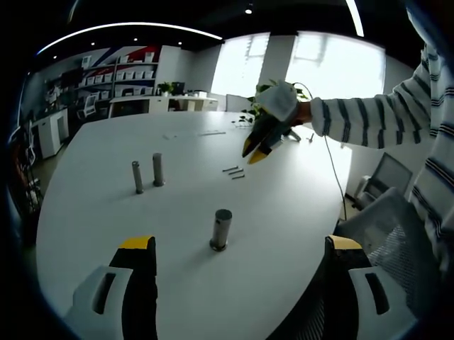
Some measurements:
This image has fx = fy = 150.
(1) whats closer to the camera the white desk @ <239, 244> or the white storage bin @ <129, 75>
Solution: the white desk
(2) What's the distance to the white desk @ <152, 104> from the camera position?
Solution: 2229 millimetres
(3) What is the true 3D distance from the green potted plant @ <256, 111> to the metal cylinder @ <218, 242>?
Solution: 867 millimetres
